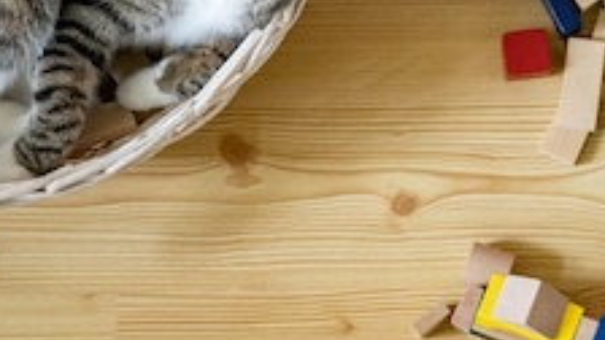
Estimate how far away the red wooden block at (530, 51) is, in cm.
146.1
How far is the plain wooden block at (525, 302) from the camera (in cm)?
127.0
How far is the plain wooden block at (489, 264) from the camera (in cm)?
142.8
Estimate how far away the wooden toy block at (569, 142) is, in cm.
146.2
